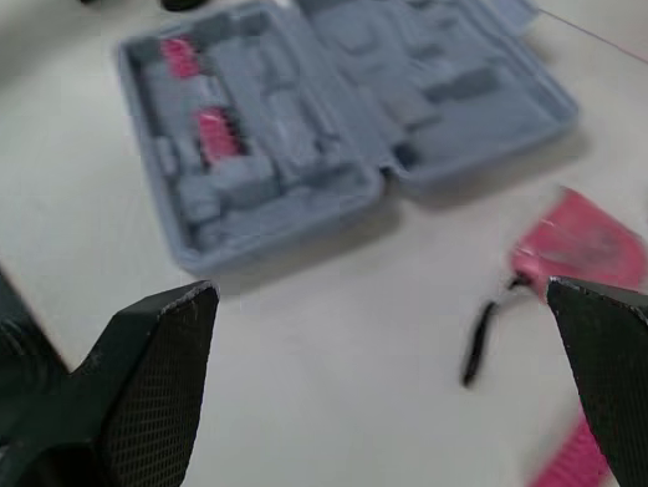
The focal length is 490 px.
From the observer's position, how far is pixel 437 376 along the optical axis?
0.23m

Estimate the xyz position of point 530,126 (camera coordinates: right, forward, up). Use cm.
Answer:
(12.8, 29.9, 7.3)

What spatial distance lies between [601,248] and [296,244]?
162 millimetres

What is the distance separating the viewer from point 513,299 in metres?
0.25

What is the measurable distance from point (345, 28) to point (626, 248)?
244 millimetres

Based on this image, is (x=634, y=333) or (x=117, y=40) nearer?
(x=634, y=333)

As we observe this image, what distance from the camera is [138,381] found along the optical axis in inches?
2.52

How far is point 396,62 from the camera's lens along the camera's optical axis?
339mm

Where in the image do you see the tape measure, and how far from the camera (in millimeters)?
[582, 249], 250 millimeters

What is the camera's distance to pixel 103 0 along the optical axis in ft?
1.37

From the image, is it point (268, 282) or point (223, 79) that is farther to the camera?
point (223, 79)

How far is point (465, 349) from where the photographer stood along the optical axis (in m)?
0.24

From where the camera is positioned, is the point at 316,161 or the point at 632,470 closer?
the point at 632,470

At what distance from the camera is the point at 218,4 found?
40.3 centimetres

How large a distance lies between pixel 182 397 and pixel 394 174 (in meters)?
0.22

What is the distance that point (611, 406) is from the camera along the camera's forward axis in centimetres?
7.7

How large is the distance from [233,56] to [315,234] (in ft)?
0.54

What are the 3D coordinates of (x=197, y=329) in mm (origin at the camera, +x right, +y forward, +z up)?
(-23, 88, -16)
